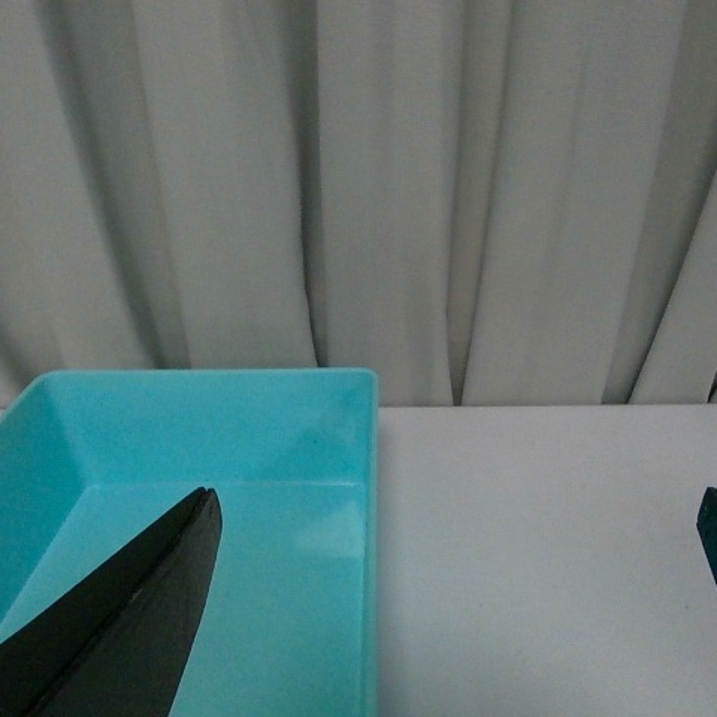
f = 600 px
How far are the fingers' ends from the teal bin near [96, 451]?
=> 16.8 inches.
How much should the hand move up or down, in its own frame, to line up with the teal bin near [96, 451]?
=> Down: 8.4 inches.
